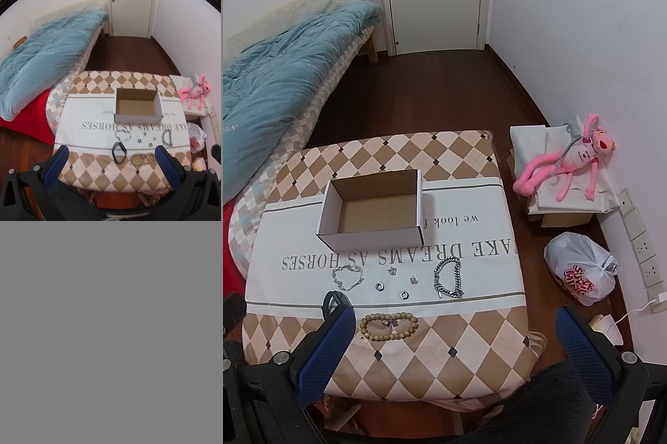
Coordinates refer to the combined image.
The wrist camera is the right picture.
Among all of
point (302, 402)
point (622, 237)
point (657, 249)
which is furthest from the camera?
point (622, 237)

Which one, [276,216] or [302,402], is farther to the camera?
[276,216]

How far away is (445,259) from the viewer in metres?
0.406

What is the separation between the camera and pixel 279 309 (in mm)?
359

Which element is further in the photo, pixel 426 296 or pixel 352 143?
pixel 352 143

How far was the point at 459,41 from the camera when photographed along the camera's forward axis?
5.997ft

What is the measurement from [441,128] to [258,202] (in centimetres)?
102.4

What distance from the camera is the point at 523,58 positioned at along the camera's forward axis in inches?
49.52

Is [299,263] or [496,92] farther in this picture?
[496,92]

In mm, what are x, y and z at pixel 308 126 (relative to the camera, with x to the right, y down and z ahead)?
(-476, -340, 684)

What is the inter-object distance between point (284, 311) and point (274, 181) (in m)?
0.371

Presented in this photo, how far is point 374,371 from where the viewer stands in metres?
0.314

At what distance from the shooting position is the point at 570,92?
879 mm

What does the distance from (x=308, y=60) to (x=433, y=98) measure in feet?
3.006

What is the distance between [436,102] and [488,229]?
1.253 meters

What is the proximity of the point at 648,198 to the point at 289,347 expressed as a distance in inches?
39.67

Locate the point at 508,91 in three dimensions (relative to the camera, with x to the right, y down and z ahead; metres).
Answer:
(0.445, -0.952, 1.488)

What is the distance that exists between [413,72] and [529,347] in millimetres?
1979

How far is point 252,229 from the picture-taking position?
445 mm

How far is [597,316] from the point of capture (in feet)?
2.249

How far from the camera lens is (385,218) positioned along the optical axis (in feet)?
1.470

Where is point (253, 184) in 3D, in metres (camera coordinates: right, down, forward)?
(-0.514, -0.110, 0.484)

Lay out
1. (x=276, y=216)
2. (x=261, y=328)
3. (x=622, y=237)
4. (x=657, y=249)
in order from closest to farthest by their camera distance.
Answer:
(x=261, y=328) → (x=276, y=216) → (x=657, y=249) → (x=622, y=237)
